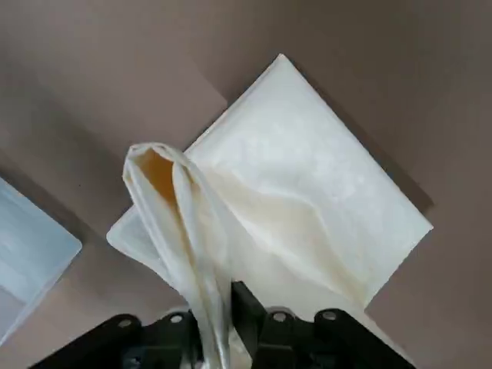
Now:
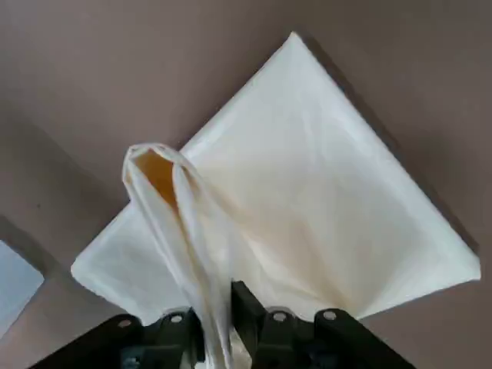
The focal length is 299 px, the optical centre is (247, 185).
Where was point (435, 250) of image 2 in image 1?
[390, 218]
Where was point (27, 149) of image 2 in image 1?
[71, 141]
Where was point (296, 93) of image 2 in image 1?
[283, 99]
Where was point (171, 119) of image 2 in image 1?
[187, 118]
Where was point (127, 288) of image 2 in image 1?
[151, 252]
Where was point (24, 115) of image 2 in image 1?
[69, 114]
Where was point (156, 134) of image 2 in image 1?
[176, 130]
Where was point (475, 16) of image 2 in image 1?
[410, 47]
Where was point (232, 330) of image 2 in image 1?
moved
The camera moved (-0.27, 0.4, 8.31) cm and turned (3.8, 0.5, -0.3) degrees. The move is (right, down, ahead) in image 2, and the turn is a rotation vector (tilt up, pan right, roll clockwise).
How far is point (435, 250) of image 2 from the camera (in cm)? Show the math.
Match in image 1: (390, 218)
Lens distortion: small
Corrected for the turn = (390, 218) rotated by (-3.8, -0.5, 0.3) degrees = (388, 239)
Parallax in x = 388 - 435 = -47 px
Pixels from centre = 388 - 247 = 141 px
Depth = (focal length × move right - pixels from centre × move ahead) / parallax = (299 × (-0.27) - 141 × 8.31) / (-47) = (-80.73 - 1171.71) / (-47) = -1252.44 / (-47) = 26.6 cm
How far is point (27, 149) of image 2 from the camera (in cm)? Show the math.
Match in image 1: (71, 141)
Lens distortion: small
Corrected for the turn = (71, 141) rotated by (-3.8, -0.5, 0.3) degrees = (69, 160)
Parallax in x = 69 - 27 = 42 px
Pixels from centre = 69 - 247 = -178 px
Depth = (focal length × move right - pixels from centre × move ahead) / parallax = (299 × (-0.27) - (-178) × 8.31) / 42 = (-80.73 - (-1479.18)) / 42 = 1398.45 / 42 = 33.3 cm
